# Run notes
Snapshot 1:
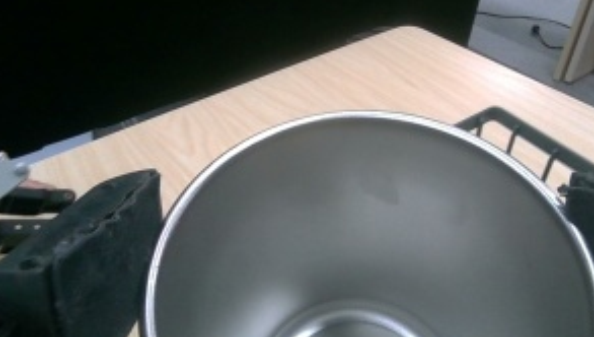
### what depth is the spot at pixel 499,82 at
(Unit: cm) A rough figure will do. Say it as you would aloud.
forty-eight centimetres

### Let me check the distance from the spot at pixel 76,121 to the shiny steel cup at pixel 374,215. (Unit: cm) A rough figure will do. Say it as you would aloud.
eighty-nine centimetres

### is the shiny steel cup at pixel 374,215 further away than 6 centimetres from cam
yep

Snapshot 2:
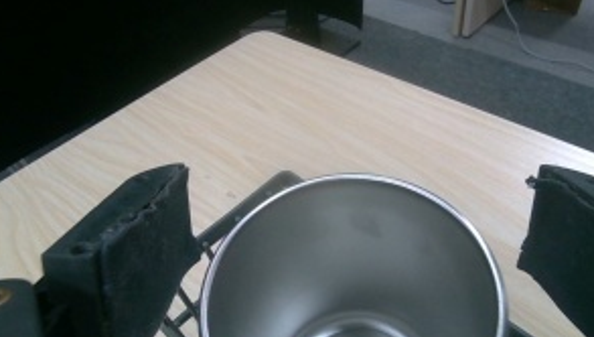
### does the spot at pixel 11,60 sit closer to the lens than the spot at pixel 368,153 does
nope

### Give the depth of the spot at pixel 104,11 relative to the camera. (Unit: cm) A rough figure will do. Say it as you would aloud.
eighty-nine centimetres

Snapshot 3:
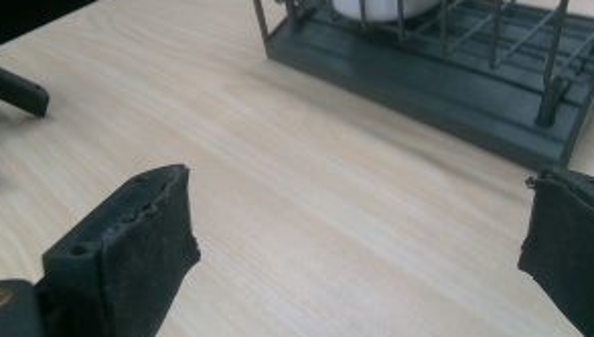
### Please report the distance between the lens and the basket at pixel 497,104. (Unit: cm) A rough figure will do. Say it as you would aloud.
twenty-three centimetres

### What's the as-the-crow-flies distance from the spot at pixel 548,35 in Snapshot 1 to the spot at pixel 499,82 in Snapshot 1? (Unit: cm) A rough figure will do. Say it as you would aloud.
one hundred seventy centimetres

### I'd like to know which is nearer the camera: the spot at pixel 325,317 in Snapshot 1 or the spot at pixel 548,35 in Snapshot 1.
the spot at pixel 325,317 in Snapshot 1

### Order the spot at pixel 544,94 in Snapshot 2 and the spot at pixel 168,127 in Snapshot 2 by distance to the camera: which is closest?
the spot at pixel 168,127 in Snapshot 2

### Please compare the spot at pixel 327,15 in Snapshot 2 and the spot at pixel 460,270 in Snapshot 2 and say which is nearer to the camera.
the spot at pixel 460,270 in Snapshot 2

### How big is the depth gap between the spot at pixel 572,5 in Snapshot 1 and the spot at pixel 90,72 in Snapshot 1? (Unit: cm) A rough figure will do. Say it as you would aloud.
one hundred twenty-three centimetres

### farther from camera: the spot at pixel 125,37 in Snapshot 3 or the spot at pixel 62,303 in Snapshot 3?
the spot at pixel 125,37 in Snapshot 3

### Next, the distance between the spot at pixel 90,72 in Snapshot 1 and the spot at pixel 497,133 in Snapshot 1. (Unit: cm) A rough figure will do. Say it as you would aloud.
seventy-three centimetres

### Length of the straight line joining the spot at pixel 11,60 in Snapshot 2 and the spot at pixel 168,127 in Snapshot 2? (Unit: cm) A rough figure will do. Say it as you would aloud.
fifty-seven centimetres

